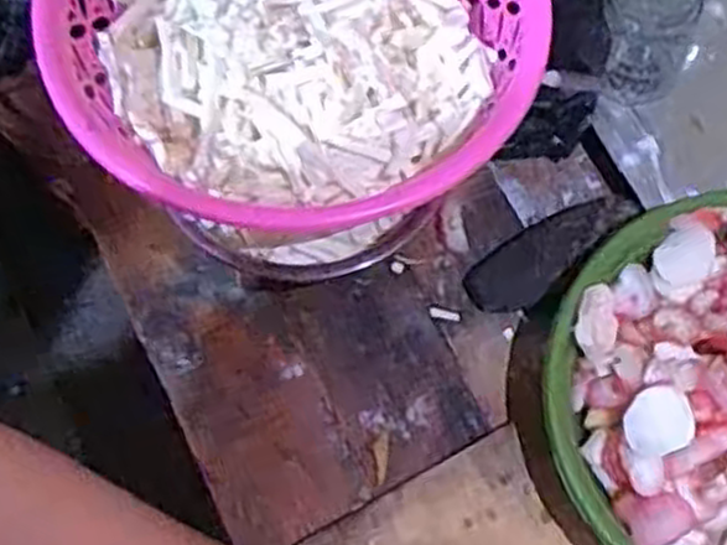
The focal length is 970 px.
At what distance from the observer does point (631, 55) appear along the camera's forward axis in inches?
25.00

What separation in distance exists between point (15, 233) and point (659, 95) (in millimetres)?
1176

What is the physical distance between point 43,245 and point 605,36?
1.165 m

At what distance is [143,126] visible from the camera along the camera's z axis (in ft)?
1.748

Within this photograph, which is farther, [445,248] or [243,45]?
[445,248]

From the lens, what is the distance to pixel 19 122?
52.15 inches

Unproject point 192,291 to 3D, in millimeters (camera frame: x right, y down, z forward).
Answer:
(-108, 12, 645)

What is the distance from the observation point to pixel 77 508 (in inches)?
18.45

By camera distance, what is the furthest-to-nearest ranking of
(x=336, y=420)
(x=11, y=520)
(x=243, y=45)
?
(x=336, y=420) → (x=243, y=45) → (x=11, y=520)

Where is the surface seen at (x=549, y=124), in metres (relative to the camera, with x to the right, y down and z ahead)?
(0.122, -0.096, 0.617)

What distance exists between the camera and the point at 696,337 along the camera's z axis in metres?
0.533

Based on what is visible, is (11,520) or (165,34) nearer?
(11,520)

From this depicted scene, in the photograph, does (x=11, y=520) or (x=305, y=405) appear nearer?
(x=11, y=520)

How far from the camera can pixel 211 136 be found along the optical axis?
0.528 metres

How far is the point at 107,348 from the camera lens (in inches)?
61.21

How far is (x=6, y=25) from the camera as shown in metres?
1.269

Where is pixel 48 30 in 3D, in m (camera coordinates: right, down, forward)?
(-0.158, -0.123, 0.511)

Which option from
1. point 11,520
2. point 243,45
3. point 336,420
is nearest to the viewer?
point 11,520

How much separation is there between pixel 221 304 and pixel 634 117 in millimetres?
313

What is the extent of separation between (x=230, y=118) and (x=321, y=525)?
24.5cm

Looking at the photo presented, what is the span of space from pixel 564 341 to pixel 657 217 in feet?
0.329

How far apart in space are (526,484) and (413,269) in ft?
0.531

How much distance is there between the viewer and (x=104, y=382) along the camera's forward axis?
154.8 centimetres
